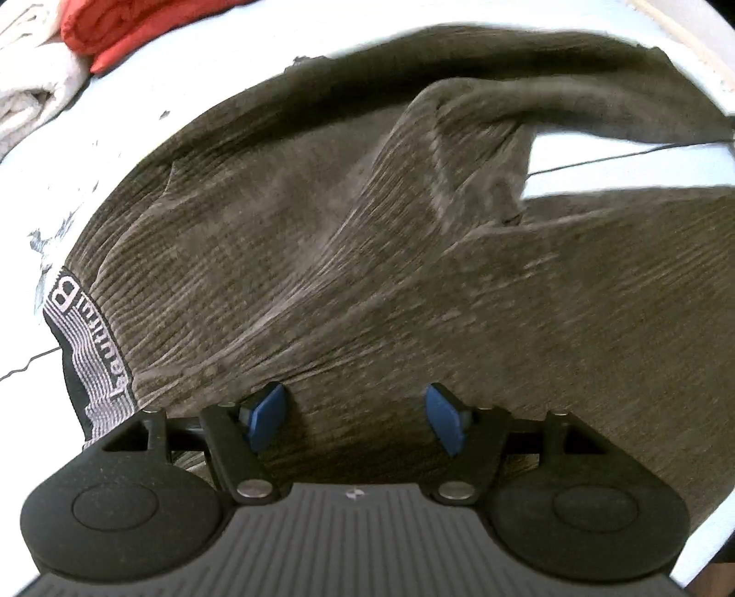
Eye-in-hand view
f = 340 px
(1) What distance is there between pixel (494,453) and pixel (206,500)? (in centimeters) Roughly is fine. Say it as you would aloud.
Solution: seven centimetres
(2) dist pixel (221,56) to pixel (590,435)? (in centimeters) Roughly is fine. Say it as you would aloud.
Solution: fifty-four centimetres
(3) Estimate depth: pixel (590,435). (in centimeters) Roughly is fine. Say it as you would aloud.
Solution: seven centimetres
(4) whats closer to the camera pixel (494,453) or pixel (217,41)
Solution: pixel (494,453)
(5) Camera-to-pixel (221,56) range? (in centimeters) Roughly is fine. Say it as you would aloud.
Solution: thirty-five centimetres
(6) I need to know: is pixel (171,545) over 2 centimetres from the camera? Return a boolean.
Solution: true
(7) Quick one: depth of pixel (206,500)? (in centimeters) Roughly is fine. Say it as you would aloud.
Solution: five centimetres
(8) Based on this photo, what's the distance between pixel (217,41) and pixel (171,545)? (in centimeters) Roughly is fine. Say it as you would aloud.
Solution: sixty centimetres
